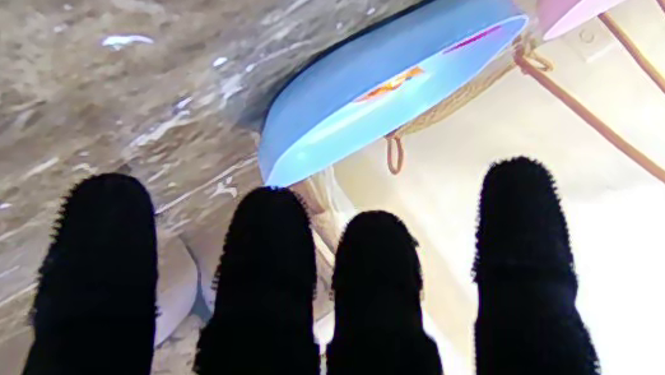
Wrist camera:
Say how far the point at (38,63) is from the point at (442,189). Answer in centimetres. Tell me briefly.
Approximately 52.3 centimeters.
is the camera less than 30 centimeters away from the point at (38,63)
yes
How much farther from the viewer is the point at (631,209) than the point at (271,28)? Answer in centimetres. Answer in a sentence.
The point at (631,209) sits 44.2 centimeters further back.
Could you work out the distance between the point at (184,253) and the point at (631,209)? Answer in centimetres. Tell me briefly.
Estimated: 42.0 centimeters.
